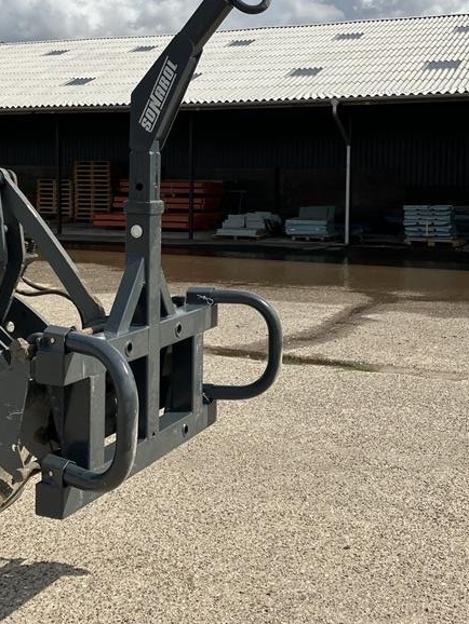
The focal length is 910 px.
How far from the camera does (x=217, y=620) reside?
3.80m

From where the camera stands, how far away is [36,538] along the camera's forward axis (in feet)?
14.9

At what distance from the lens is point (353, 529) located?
15.5 ft

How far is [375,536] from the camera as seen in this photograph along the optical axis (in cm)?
465

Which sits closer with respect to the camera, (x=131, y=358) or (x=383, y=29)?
(x=131, y=358)

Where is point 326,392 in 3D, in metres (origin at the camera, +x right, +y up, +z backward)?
(0.73, -0.63, -7.37)

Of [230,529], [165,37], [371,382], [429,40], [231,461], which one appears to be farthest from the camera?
[165,37]

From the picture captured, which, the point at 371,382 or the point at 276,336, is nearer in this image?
the point at 276,336

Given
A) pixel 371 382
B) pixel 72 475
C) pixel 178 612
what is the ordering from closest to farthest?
pixel 72 475 → pixel 178 612 → pixel 371 382

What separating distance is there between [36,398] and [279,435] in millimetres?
3034

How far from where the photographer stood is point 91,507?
4913mm

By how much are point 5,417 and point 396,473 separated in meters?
2.83

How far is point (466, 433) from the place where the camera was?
634 cm

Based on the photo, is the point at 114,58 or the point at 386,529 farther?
the point at 114,58

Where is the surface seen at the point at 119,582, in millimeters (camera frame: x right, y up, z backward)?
(-506, -1177, -4091)

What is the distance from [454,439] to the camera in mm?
6189

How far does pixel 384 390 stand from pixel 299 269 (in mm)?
8746

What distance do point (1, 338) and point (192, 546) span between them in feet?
4.68

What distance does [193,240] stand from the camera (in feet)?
68.3

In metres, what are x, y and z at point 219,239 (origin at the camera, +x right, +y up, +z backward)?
(-0.35, 1.73, -21.47)

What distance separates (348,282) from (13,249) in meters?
11.0

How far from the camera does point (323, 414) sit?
6750 mm

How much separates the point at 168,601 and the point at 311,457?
2.02 m
